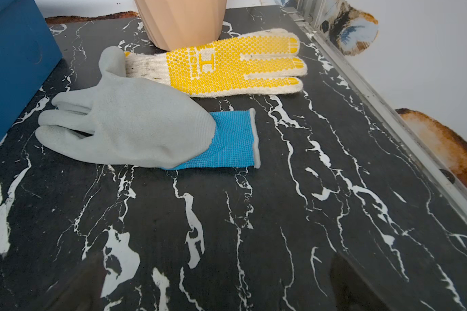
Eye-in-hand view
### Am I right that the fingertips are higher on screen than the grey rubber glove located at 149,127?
no

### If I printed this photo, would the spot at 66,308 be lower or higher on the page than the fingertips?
lower

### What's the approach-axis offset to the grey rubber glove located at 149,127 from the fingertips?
11.9 centimetres

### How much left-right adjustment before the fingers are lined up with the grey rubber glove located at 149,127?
6.3 centimetres left

